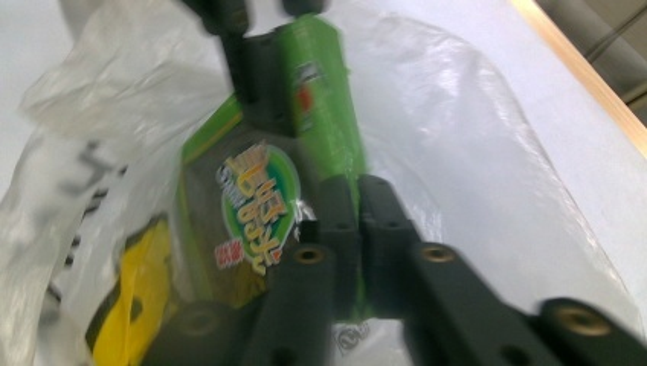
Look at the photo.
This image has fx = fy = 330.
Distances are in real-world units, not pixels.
- So how far is pixel (182, 67) from pixel (344, 266)? No need to be exact. Use a full sentence.
- A string stretched from pixel (182, 67) to pixel (344, 266) would measure 22 cm.
- Tell me if pixel (440, 104) is nearer to the camera than 20 cm. True or false?
- False
- Any idea how far pixel (463, 231) is from pixel (389, 288)? No need to be exact. Use a full sentence.
- As the crow flies, pixel (463, 231) to pixel (389, 288) is 18 cm.
- between pixel (536, 215) and pixel (344, 266) which is further from camera
Use a full sentence.
- Out of pixel (536, 215) and pixel (344, 266), the one further from the camera is pixel (536, 215).
